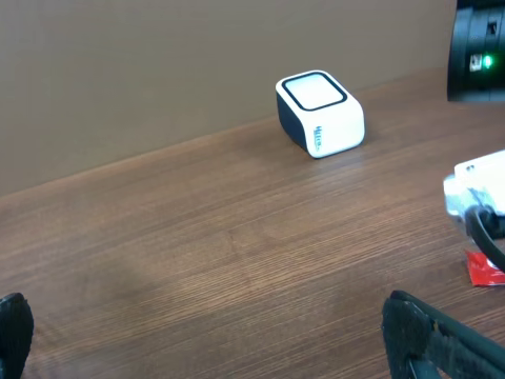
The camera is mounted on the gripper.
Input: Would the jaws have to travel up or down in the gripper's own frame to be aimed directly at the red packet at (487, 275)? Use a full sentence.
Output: For pointing at the red packet at (487, 275), the required vertical shift in gripper coordinates is down.
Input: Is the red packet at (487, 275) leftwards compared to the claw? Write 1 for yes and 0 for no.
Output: 0
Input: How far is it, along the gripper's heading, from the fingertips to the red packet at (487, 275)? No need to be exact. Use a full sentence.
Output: Moving straight along its axis, the tool tip reaches the level of the red packet at (487, 275) after 0.14 metres.
